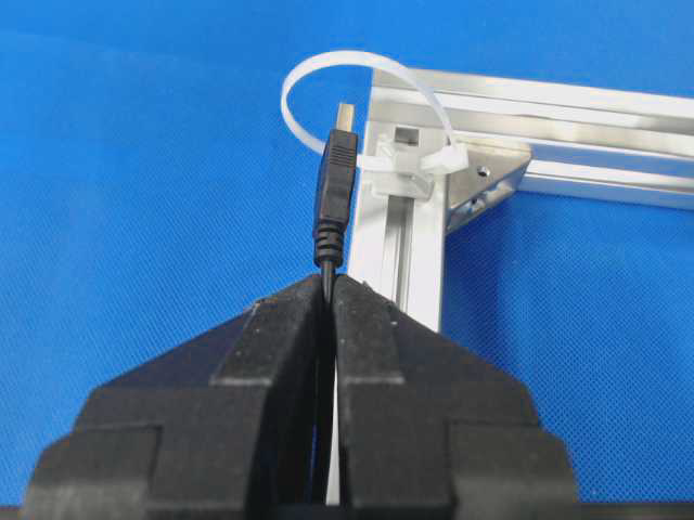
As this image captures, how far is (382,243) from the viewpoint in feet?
0.731

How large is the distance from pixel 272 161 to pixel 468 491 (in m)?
0.217

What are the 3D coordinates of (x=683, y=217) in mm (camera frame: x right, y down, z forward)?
(126, -19, 261)

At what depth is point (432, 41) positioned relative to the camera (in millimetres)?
305

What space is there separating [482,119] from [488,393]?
0.179 metres

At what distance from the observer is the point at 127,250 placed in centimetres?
25.0

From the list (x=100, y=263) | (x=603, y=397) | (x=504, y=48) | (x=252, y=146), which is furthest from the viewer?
(x=504, y=48)

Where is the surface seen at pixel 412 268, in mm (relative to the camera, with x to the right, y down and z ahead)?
(22, -1, 217)

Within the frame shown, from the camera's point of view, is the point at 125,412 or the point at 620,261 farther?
the point at 620,261

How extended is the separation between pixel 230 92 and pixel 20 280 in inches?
4.33

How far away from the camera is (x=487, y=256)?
25.1 centimetres

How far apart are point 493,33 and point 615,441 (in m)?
0.182

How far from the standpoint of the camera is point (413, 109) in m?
0.246

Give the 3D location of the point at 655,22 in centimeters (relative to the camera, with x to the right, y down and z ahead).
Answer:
(13.9, -11.0, 31.3)

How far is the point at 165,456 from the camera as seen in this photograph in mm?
69

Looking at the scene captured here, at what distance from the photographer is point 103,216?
0.257 m

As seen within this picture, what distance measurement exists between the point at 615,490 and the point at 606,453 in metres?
0.011

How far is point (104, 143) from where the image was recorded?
27.4 cm

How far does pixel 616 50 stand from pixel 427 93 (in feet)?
0.490

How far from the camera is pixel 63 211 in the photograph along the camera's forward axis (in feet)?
0.847

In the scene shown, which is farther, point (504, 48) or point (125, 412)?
point (504, 48)

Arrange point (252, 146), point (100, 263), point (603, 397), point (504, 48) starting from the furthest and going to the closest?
point (504, 48)
point (252, 146)
point (100, 263)
point (603, 397)
